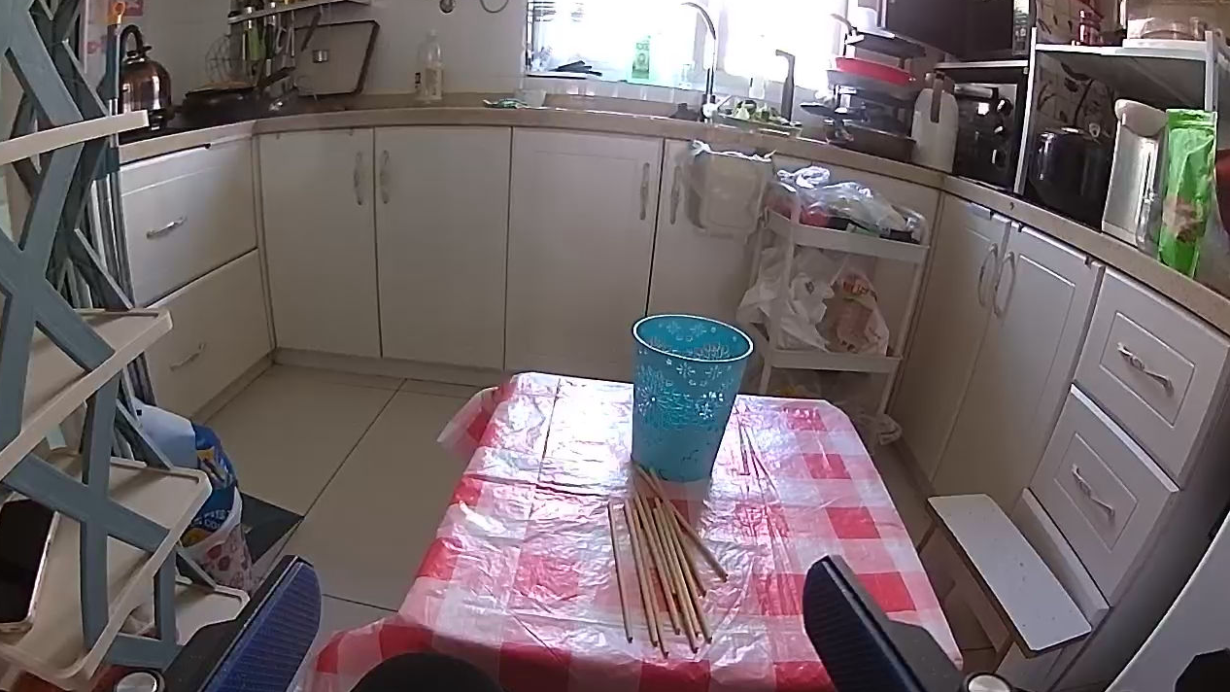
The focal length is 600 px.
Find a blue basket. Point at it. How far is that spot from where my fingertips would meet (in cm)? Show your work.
Where the fingertips would meet: pixel (557, 549), depth ≈ 13.1 cm
Blue basket: pixel (678, 425), depth ≈ 63.5 cm
Forward = object depth − fingertip depth = 63.5 − 13.1 = 50.4 cm
Right of the fingertips ≈ 13.0 cm
Down from the fingertips ≈ 0.0 cm
Total distance = √(forward² + right² + down²) = √(50.4² + 13.0² + 0.0²) = 52.0 cm
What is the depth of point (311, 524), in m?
1.166
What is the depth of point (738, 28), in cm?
167.6
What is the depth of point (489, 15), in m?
1.677
